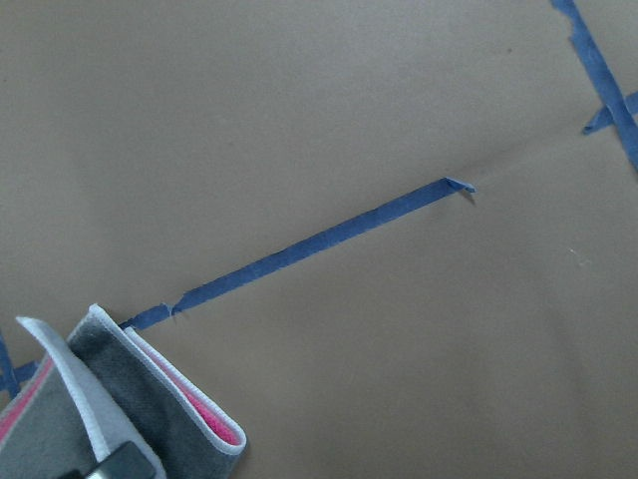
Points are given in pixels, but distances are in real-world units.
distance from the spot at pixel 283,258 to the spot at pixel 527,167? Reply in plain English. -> They're about 14.2 cm apart.
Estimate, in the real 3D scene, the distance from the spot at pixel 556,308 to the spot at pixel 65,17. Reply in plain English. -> About 35.0 cm.
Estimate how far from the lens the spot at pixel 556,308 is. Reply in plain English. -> 23.9 cm from the camera.
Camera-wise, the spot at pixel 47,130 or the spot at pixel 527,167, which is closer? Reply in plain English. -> The spot at pixel 527,167 is closer to the camera.
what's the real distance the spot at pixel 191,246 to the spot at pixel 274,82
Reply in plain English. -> roughly 11.1 cm
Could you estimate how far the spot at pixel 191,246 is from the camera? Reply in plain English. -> Around 28.2 cm.
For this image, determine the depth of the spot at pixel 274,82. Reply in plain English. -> Roughly 27.3 cm.
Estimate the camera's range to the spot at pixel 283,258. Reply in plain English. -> It's roughly 26.9 cm from the lens.
